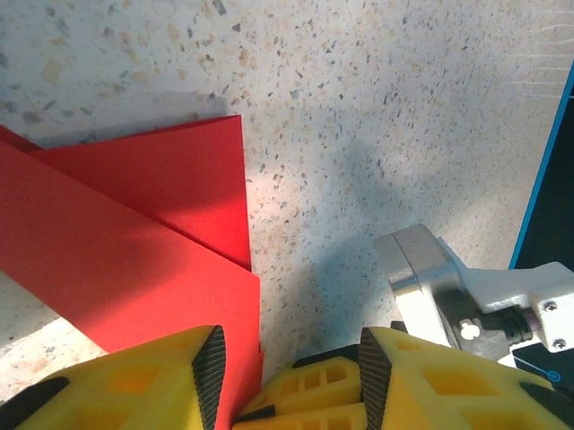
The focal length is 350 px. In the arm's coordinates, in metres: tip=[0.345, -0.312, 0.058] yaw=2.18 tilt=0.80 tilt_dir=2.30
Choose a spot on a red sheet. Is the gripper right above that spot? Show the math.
Red sheet: at (130, 281)
Spot straight below the gripper: (202, 278)
Error right in the picture ≈ -0.024 m
Error up in the picture ≈ 0.009 m
Picture right, in the arm's axes = (cos(yaw), sin(yaw)) = (cos(2.18), sin(2.18)) = (-0.572, 0.820)
Picture up, in the arm's axes = (-sin(yaw), cos(yaw)) = (-0.820, -0.572)
Move = error right · picture right + error up · picture up = -0.024 · (-0.572, 0.820) + 0.009 · (-0.820, -0.572) = (0.006, -0.025) m
New position = tip + move = (0.345, -0.312) + (0.006, -0.025) = (0.351, -0.337) m
Length of the move = √(0.006² + (-0.025)²) = 0.026 m
Lined up (within 0.02 m)? 0.026 ≥ 0.02, so no
